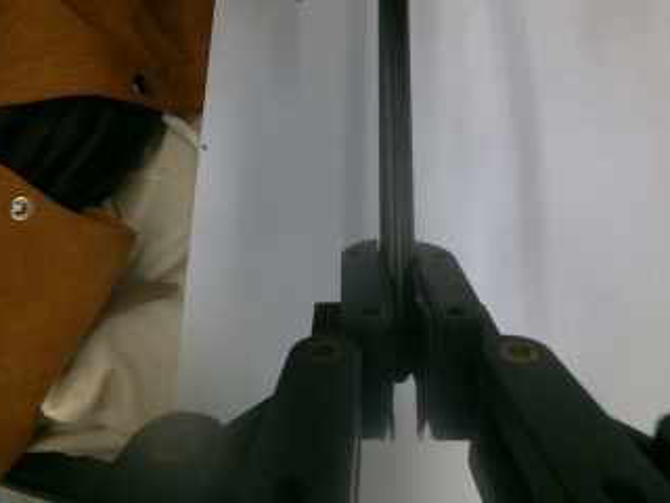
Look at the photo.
Along the viewing direction, how far away is the point at (438, 42), in mm? Use a full sentence.
Along the camera's viewing axis, the point at (438, 42) is 170 millimetres out.

Camera-to-point at (589, 105) range, in mm? Tell me briefly.
The depth of the point at (589, 105) is 157 millimetres.

Would you say the point at (248, 210) or the point at (486, 340) is farther from the camera? Use a full sentence.
When the point at (248, 210) and the point at (486, 340) are compared by camera distance, the farther is the point at (248, 210).

